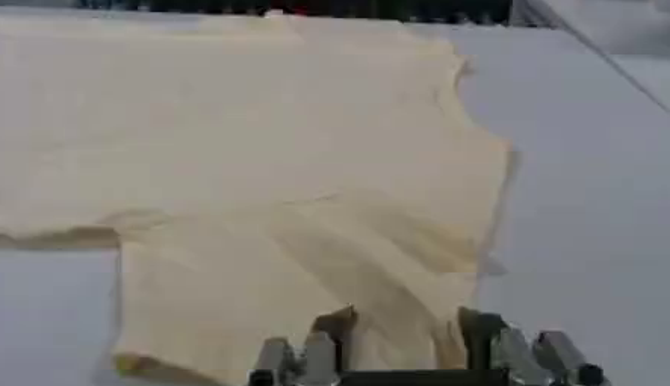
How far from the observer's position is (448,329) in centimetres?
21.9

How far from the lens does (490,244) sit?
10.80 inches

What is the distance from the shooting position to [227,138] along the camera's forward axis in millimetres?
372

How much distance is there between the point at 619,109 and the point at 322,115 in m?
0.274

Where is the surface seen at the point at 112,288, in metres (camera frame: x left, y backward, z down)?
(0.106, -0.253, 0.046)

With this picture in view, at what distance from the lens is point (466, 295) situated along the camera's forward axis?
0.240m

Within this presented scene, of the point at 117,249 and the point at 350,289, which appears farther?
the point at 117,249

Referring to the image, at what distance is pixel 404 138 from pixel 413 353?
197 mm

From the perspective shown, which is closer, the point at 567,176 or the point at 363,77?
the point at 567,176

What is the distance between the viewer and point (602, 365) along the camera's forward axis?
203 mm

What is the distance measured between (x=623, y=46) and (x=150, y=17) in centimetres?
58.8

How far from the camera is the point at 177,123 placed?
0.389m

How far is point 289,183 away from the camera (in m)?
0.321

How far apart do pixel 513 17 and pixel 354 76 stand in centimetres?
87.1

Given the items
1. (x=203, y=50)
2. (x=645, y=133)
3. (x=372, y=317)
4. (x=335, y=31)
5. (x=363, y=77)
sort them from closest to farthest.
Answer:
(x=372, y=317) → (x=645, y=133) → (x=363, y=77) → (x=203, y=50) → (x=335, y=31)

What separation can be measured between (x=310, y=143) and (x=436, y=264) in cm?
14.7

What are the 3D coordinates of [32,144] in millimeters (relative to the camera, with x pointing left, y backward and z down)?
(199, -359, -31)

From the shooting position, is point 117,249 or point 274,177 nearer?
point 117,249

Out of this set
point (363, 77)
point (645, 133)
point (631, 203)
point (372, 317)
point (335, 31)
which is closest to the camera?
point (372, 317)

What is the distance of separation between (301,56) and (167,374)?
14.96 inches

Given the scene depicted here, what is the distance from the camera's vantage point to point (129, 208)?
29.9 cm

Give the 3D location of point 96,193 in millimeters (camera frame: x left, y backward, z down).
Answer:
(139, -312, 1)

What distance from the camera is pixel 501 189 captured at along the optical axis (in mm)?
322
